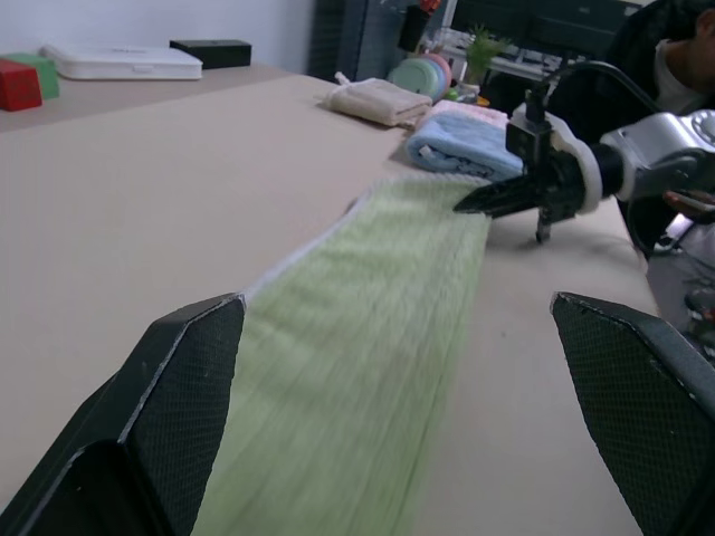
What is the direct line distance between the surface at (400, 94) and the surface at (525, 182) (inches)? They're about 16.2 in apart.
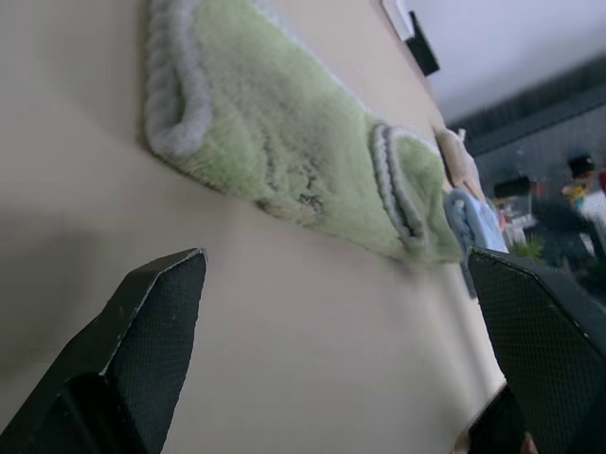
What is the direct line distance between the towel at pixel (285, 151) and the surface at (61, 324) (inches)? They're about 4.7 in apart.
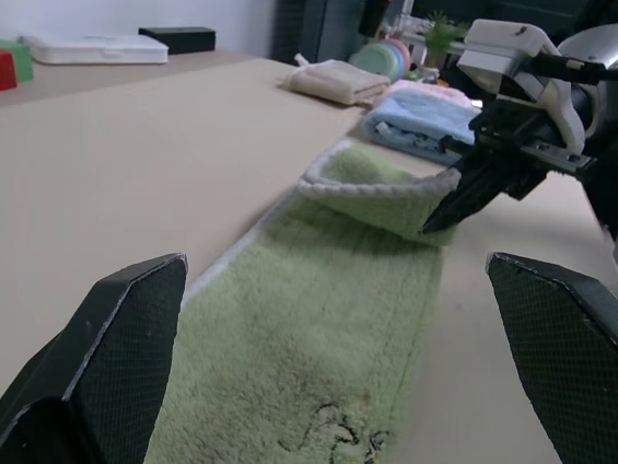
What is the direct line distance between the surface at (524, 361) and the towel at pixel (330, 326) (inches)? They're about 5.4 in apart.
